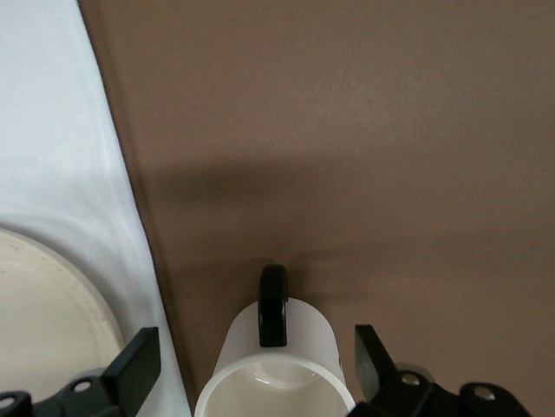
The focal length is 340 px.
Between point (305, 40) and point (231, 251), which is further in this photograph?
point (231, 251)

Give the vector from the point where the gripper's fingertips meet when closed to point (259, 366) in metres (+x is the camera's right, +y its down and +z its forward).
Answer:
(-0.006, 0.070, 0.113)

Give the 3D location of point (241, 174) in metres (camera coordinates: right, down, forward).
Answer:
(-0.028, -0.026, 0.249)

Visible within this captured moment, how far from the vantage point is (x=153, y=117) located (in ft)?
0.801

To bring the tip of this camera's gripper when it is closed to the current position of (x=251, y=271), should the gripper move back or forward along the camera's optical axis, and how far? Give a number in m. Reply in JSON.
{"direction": "forward", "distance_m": 0.100}

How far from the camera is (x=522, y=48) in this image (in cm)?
22.4

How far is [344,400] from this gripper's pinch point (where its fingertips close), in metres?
0.081

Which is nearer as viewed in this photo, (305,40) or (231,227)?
(305,40)

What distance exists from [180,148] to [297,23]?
0.120 meters

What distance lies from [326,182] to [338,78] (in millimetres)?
73

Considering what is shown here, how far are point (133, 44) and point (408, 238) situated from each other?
0.244 m

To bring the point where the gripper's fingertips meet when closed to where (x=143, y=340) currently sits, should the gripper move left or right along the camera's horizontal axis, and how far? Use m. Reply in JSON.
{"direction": "left", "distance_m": 0.044}

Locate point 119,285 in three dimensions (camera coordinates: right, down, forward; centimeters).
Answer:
(-13.0, 6.1, 27.0)

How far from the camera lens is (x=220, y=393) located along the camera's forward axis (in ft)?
0.795

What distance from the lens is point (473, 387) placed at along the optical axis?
98 mm

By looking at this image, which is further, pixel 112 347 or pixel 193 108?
pixel 112 347

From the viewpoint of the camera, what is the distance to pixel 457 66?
0.747 ft

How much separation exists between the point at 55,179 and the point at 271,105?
6.89 inches

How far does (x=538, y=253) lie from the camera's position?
250 millimetres

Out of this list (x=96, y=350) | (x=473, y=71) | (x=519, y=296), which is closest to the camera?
(x=473, y=71)

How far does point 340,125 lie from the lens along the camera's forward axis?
239 millimetres

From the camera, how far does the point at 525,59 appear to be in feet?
0.738

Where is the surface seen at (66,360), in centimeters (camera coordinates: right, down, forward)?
(-17.9, 12.6, 27.9)

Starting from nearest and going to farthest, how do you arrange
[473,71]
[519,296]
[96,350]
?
[473,71], [519,296], [96,350]

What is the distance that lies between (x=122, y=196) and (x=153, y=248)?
4.6 centimetres

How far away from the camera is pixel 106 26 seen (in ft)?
0.766

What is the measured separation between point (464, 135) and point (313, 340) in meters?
0.176
